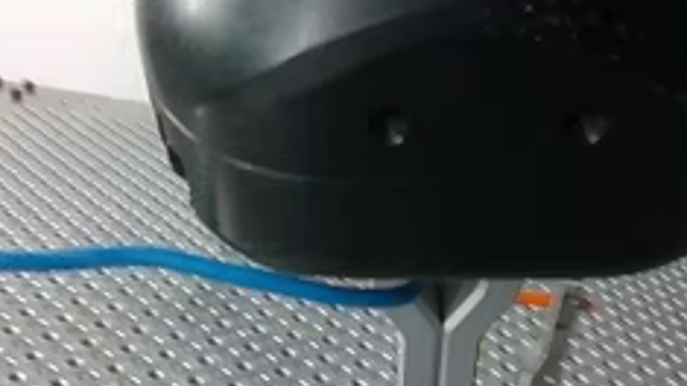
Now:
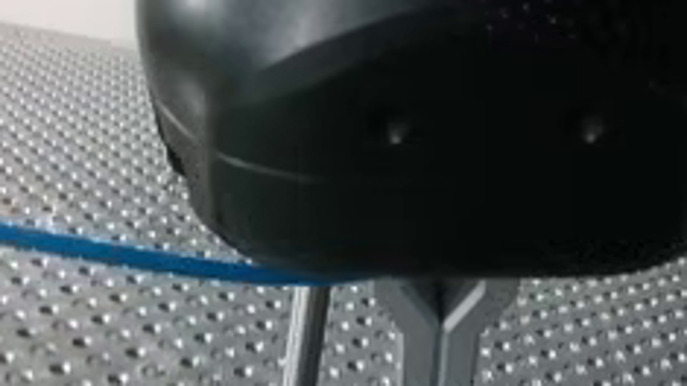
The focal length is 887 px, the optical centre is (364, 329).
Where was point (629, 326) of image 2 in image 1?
out of view
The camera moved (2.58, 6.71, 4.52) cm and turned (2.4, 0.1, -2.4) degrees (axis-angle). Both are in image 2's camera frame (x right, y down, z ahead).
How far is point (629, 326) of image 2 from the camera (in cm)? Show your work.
Match in image 1: out of view, so can't triangulate
Depth ~ 42.1 cm
